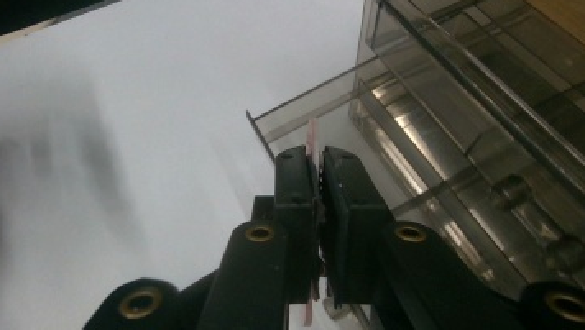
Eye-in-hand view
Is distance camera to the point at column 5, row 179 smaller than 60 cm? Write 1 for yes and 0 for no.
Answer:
1
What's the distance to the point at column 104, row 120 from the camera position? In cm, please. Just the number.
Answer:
26.5
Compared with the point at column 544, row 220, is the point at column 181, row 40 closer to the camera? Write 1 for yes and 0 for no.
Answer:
0
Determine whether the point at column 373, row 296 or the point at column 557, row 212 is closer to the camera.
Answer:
point at column 373, row 296
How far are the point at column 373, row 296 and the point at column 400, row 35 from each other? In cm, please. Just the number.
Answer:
12.2
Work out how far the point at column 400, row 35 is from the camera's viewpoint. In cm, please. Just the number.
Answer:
15.9
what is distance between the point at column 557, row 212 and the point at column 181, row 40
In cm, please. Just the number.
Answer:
28.5
